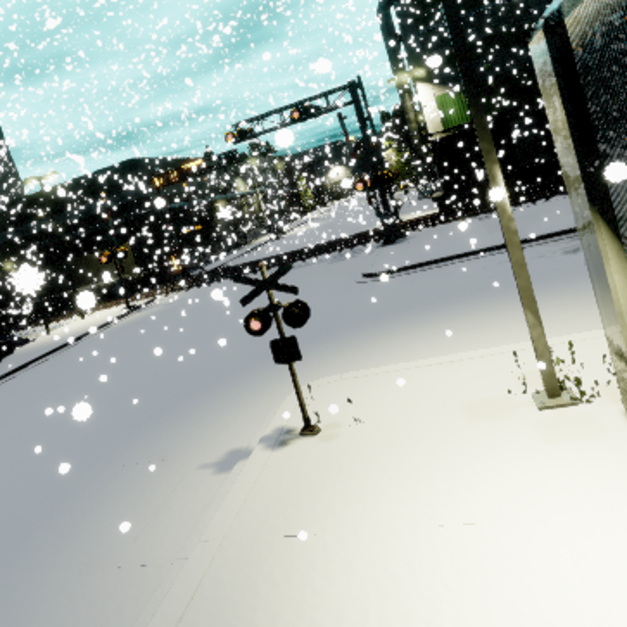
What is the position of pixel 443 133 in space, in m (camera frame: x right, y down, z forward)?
(8.02, -11.45, 35.01)

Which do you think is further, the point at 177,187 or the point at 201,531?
the point at 177,187

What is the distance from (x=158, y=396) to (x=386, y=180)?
61.7 feet

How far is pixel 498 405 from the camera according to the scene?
353 inches

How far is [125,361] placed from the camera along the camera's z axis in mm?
20287

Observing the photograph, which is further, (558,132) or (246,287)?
(246,287)

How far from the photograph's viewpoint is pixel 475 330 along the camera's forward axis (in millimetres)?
13491

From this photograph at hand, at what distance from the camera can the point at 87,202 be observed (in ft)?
151

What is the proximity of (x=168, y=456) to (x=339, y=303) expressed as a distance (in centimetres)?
1073

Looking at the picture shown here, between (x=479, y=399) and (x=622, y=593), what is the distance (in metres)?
4.19

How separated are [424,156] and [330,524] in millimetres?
37064

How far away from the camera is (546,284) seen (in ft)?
51.7

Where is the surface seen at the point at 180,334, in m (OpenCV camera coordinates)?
(-5.60, 0.81, 22.71)

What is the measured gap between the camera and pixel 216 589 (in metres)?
6.34

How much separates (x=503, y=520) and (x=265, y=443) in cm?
423

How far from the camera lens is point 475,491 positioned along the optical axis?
7013mm

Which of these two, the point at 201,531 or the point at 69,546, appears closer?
the point at 201,531

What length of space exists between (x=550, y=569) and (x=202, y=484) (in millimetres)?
5464

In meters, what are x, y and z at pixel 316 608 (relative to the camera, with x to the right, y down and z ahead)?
(-0.02, 2.77, 5.75)

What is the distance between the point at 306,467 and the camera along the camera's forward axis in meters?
8.52

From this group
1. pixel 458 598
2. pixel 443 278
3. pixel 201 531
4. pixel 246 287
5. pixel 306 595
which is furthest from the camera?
pixel 246 287

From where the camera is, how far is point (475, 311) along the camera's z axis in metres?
15.0

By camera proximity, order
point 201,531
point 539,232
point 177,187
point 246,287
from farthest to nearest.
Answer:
point 177,187 → point 246,287 → point 539,232 → point 201,531
